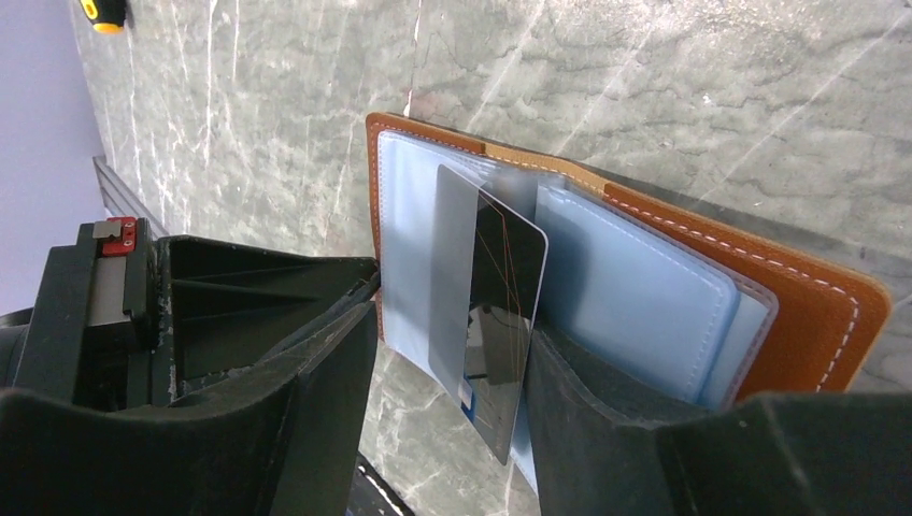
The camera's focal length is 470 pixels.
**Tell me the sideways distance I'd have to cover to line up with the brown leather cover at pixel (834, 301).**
Right by 0.075 m.

